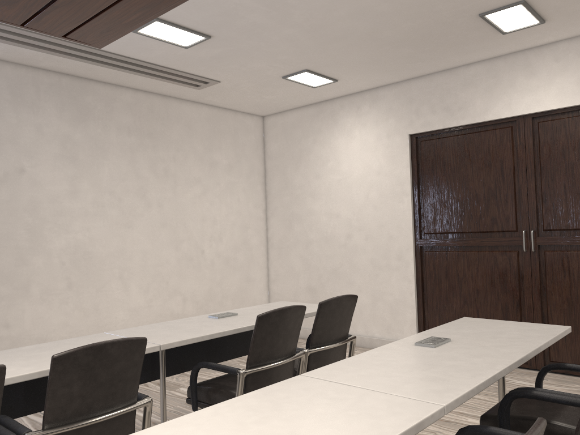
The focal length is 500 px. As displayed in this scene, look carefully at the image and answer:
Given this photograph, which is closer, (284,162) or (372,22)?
(372,22)

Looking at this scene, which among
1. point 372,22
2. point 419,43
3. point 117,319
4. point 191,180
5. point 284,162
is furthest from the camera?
point 284,162

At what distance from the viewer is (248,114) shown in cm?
665

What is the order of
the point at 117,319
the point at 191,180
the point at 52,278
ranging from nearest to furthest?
the point at 52,278 → the point at 117,319 → the point at 191,180

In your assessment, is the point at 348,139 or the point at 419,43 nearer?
the point at 419,43

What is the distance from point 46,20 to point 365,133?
3.79 meters

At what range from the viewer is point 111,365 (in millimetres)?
1911

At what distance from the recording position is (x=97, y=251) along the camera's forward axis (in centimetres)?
500

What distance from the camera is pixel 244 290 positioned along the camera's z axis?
6.45m

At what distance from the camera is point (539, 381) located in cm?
247

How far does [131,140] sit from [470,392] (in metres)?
4.55

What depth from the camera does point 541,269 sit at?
4557mm

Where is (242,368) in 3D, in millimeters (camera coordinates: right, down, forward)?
(-475, 1496, 4986)

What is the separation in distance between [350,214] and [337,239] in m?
0.35

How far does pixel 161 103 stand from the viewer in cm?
564

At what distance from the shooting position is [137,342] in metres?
1.98

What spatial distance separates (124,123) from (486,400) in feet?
14.0

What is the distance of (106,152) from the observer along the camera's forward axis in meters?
5.12

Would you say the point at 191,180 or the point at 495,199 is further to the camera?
the point at 191,180

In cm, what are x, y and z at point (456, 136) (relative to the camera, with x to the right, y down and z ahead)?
(168, -82, 507)

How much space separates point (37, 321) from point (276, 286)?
9.83 feet

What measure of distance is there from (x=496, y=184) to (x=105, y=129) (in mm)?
3913

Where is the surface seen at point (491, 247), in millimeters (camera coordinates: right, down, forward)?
(1945, 291, 4851)
